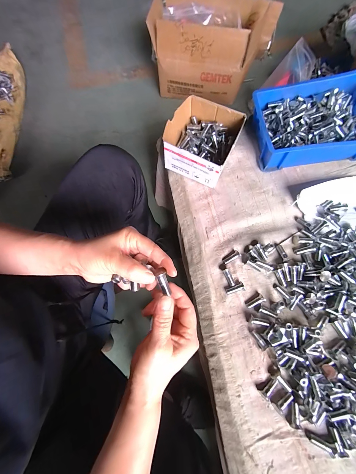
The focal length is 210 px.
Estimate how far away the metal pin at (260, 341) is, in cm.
37.0
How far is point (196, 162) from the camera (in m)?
0.423
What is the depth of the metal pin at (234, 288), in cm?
39.7
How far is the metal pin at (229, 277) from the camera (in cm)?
40.2
